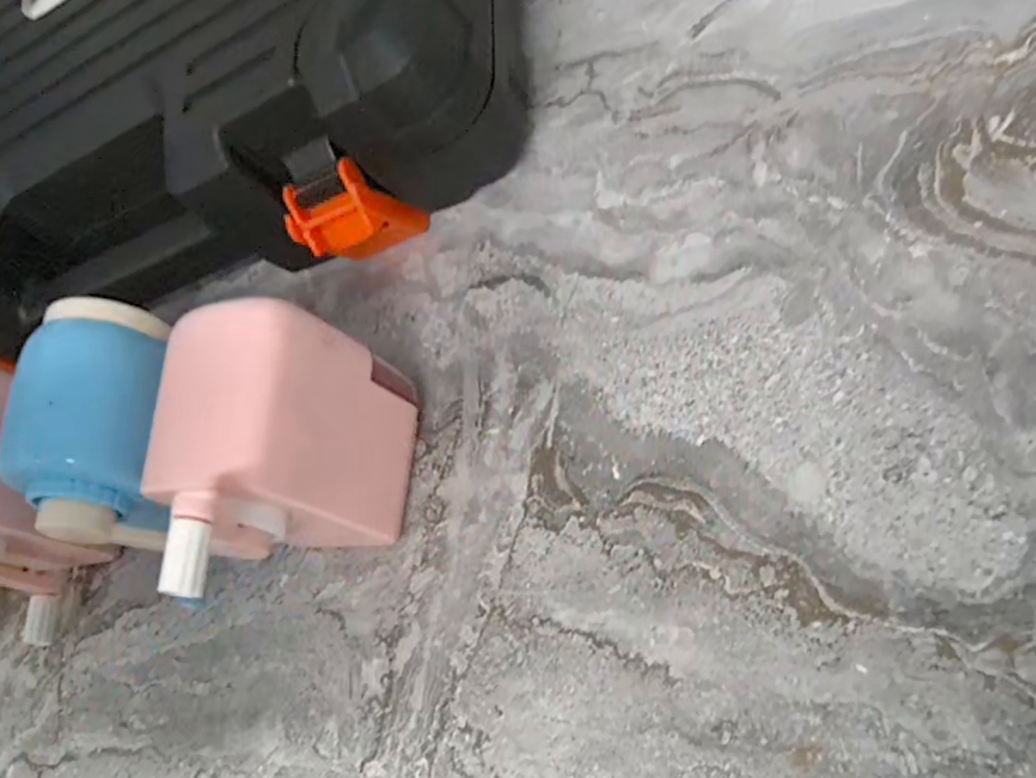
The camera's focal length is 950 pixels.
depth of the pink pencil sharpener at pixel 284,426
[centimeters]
30.1 cm
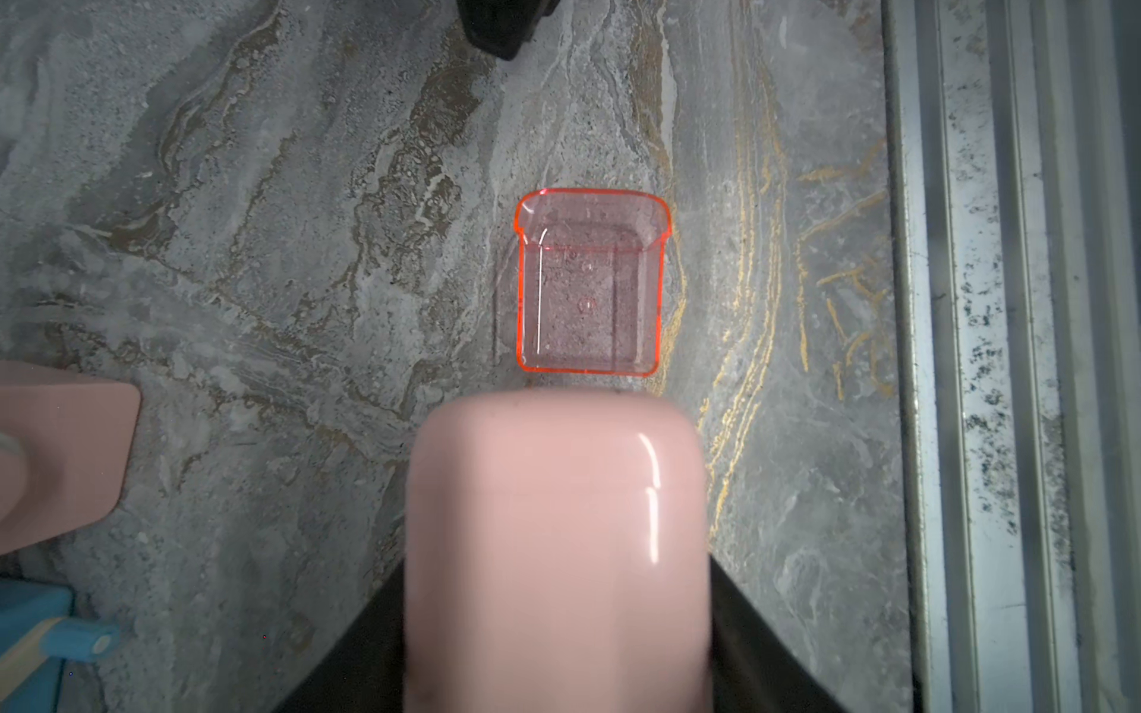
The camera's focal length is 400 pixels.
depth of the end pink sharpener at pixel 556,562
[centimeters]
6.3 cm
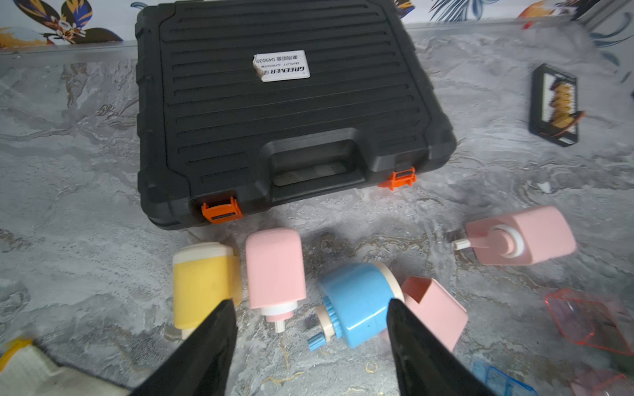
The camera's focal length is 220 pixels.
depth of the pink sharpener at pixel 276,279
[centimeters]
20.2 cm
